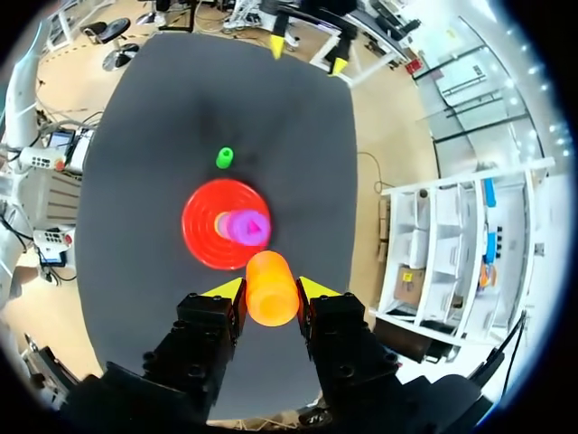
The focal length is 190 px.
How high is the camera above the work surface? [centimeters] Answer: 37.5
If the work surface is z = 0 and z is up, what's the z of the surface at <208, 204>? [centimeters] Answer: 2.4
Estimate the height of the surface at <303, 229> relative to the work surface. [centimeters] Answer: 0.0
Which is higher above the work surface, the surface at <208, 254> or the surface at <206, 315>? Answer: surface at <206, 315>
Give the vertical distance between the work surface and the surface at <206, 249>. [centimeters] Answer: 2.4
